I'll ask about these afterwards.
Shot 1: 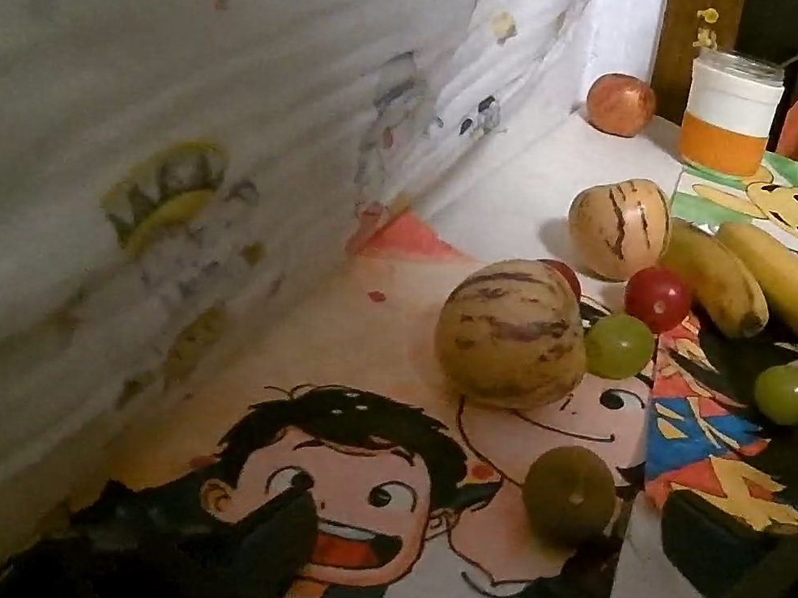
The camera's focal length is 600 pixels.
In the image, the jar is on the right.
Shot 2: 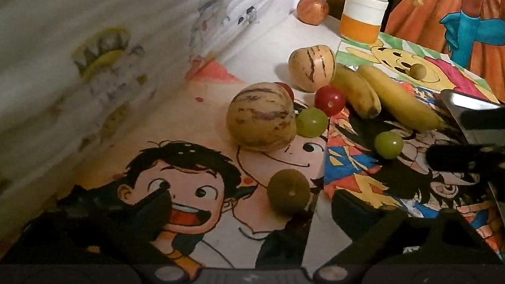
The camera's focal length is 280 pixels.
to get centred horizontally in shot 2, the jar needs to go left.
